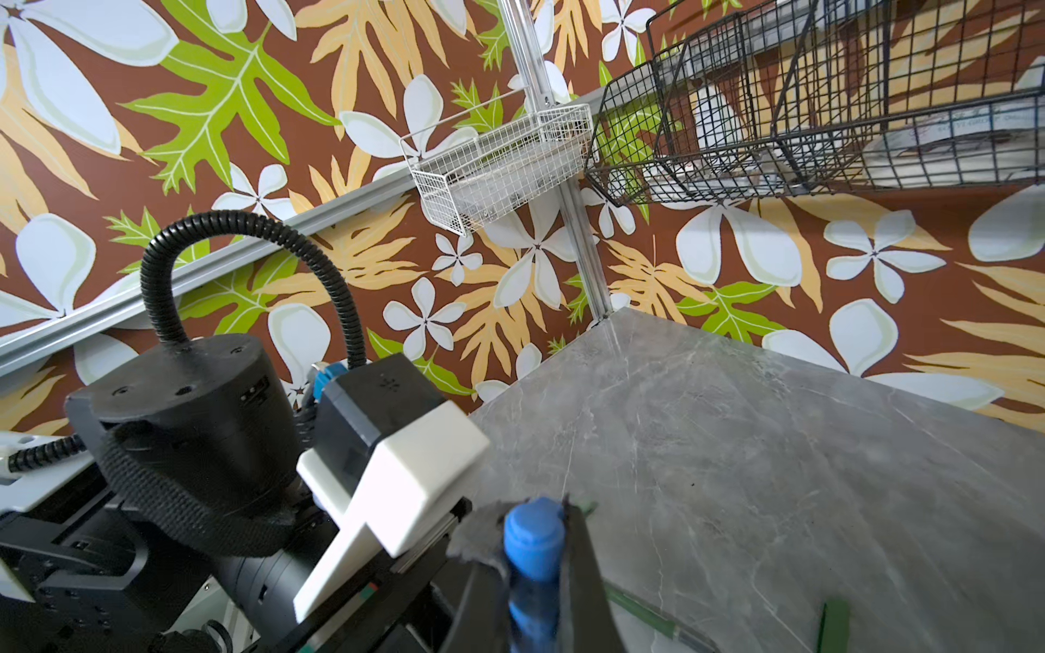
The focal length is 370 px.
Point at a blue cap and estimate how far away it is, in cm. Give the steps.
Position in the image: (535, 531)
Endpoints: (503, 539), (564, 539)
Size in the image = 564 - 503 = 61 px
True size ≈ 1.1 cm
Depth = focal length * true size / size in the image = 370 * 1.1 / 61 = 6.7 cm
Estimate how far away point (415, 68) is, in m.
0.590
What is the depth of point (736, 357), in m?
0.562
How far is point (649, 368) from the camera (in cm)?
61.7
